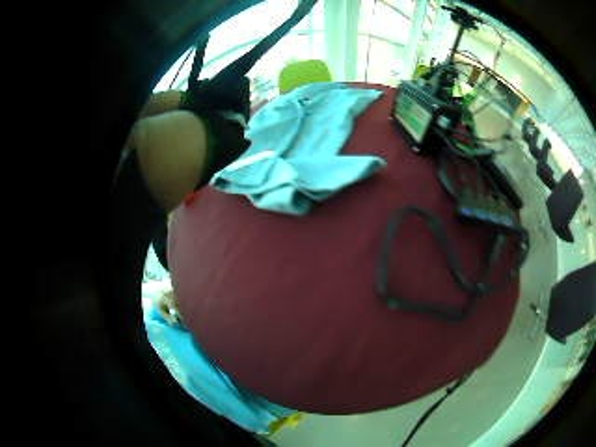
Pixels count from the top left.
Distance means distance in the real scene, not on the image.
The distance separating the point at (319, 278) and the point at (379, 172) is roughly 0.17 m.
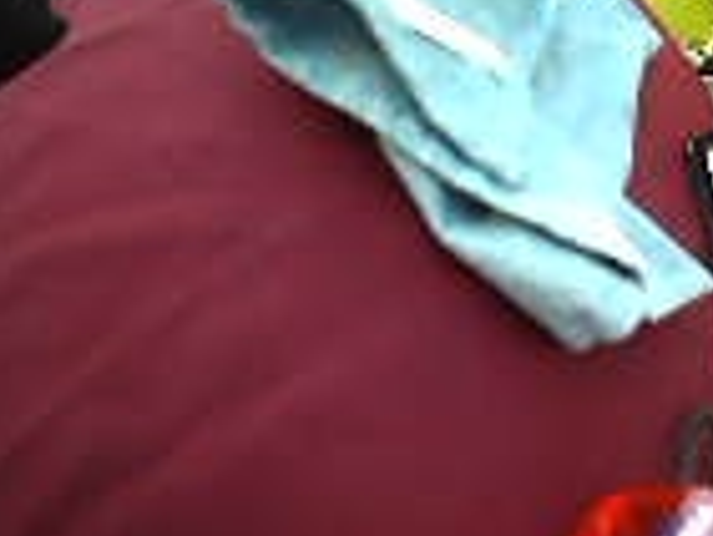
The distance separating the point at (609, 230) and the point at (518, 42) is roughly 0.11 m.
